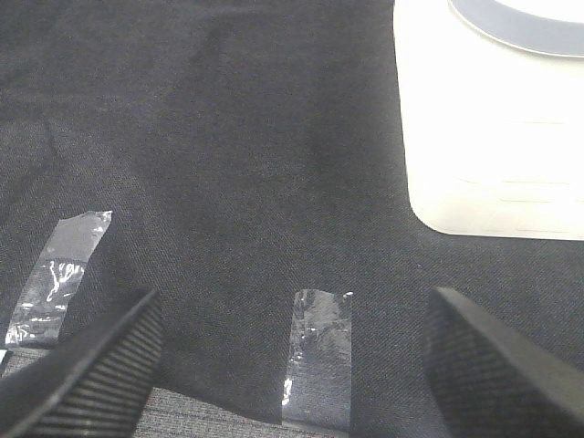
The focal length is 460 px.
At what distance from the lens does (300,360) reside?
326 millimetres

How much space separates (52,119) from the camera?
1.501 ft

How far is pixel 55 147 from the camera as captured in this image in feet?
1.44

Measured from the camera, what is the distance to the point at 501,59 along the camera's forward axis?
0.23m

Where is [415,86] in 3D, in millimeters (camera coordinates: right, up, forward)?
(97, 92, 359)

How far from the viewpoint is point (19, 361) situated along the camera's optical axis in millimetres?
328

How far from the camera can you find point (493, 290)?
35.1 cm

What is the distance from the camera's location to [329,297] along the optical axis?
0.35 metres

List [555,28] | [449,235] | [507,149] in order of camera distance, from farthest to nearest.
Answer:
1. [449,235]
2. [507,149]
3. [555,28]

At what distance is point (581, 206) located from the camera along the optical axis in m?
0.33

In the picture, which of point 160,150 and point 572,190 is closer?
point 572,190

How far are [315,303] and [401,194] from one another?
4.97 inches

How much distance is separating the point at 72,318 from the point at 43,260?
6.1 centimetres

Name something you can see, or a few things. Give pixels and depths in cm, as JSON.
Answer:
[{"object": "white box", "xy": [493, 137], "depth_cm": 27.7}]

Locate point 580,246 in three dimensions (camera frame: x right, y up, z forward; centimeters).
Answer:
(23.1, -3.5, 37.0)

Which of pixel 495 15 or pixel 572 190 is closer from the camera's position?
pixel 495 15

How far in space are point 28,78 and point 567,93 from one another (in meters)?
0.50

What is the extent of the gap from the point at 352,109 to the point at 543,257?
0.707 ft
